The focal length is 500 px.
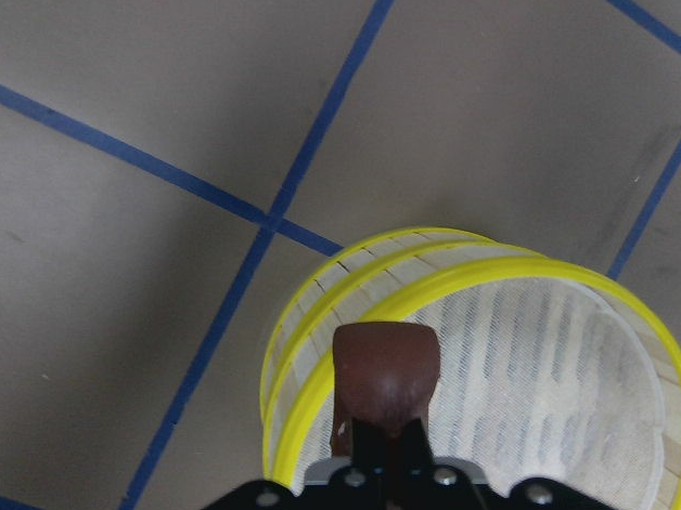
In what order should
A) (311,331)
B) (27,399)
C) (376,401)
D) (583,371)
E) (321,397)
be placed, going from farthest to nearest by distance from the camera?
(27,399) > (583,371) > (311,331) > (321,397) > (376,401)

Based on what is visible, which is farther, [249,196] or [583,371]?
[249,196]

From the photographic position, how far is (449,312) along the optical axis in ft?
0.854

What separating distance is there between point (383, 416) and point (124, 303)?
0.747 feet

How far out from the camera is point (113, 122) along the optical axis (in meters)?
0.296

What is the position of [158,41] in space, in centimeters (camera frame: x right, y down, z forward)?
(-10.6, -12.4, 29.3)

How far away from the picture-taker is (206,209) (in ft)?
1.029

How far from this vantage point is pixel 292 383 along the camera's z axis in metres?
0.242

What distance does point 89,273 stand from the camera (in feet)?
1.011

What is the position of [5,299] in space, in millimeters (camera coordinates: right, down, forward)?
(-200, 27, 302)

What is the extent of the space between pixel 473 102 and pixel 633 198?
14.5 cm

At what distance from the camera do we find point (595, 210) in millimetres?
361

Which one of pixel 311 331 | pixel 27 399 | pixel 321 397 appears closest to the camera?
pixel 321 397

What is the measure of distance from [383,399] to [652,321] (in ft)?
0.587

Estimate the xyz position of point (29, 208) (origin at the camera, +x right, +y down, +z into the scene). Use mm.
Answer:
(-182, -27, 296)

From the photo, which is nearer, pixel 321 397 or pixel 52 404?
pixel 321 397

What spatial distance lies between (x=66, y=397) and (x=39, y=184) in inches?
5.27

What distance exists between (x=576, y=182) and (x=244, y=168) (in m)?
0.231

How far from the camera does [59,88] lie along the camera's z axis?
288 millimetres

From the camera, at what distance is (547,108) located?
34.1 centimetres

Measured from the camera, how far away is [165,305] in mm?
319

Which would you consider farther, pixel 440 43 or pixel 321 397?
pixel 440 43

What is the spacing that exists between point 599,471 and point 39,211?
36.4cm
